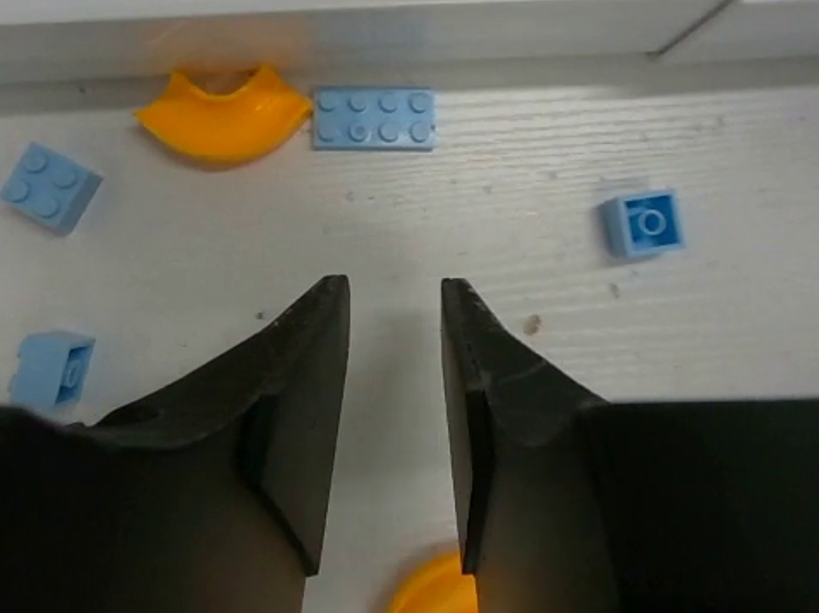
Which way, right or left, is the wrong direction to pan the camera to centre the orange arch?
=> right
Coming at the orange arch from the side opposite the gripper: is that from the left or right in the image?
=> left
